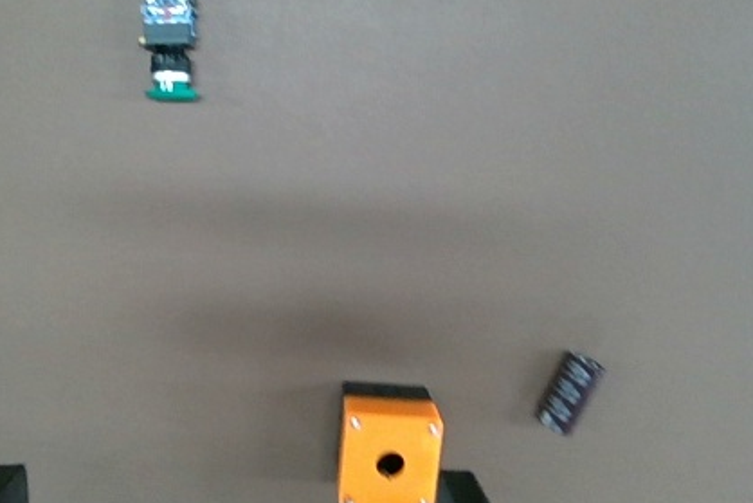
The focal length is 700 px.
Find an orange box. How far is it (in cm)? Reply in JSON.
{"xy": [391, 424], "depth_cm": 52.4}
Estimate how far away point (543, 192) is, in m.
0.547
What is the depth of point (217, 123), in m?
0.541
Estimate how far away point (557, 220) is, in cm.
55.1
